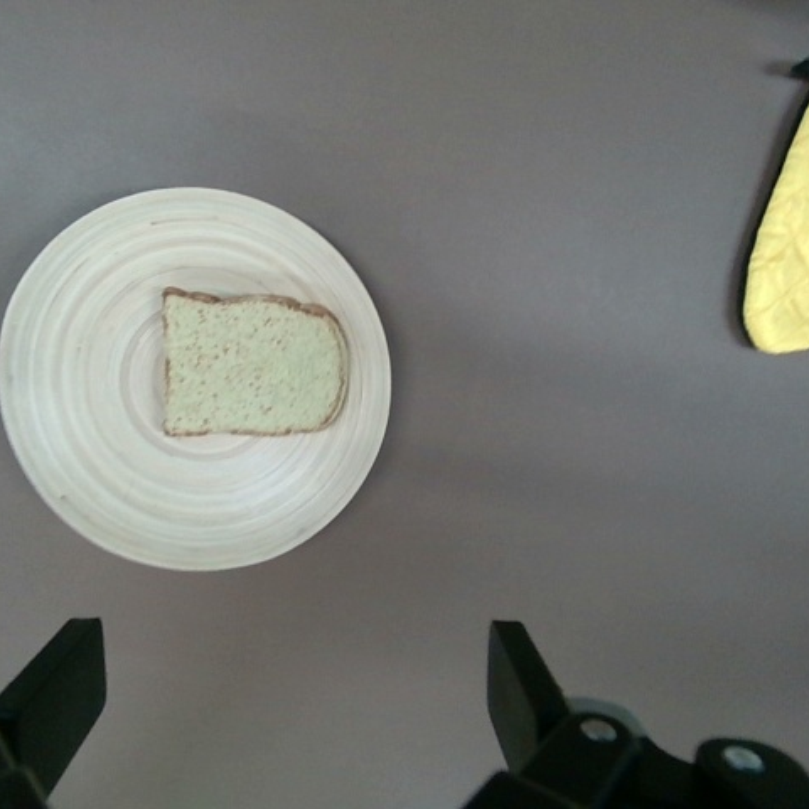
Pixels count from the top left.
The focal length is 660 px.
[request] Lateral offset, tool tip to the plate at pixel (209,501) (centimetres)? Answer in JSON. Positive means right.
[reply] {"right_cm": -9.9}
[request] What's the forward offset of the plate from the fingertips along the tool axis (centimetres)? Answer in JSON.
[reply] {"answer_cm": 38.7}
